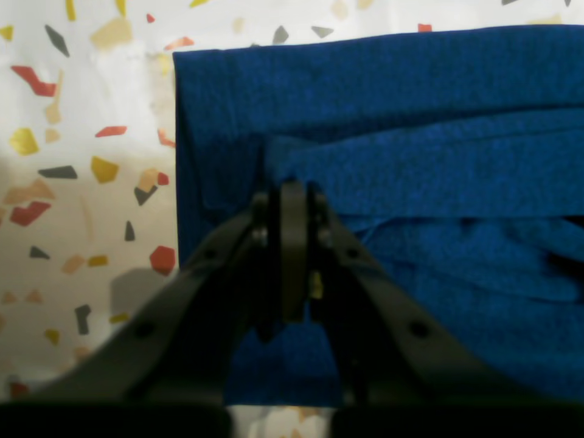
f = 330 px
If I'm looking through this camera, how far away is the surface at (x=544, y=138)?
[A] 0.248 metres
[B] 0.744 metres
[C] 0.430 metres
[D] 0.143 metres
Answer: D
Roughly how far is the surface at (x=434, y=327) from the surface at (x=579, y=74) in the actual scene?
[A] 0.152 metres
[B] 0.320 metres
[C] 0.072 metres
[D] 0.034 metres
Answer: A
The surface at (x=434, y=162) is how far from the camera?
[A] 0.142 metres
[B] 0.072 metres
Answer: A
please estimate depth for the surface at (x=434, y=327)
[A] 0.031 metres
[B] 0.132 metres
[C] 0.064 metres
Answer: C
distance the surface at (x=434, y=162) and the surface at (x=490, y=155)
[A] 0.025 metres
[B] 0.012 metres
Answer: A
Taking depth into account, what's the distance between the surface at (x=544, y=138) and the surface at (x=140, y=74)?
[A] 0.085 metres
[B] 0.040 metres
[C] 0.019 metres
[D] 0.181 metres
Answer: D
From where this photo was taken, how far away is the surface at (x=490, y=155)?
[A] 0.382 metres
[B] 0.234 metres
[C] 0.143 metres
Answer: C
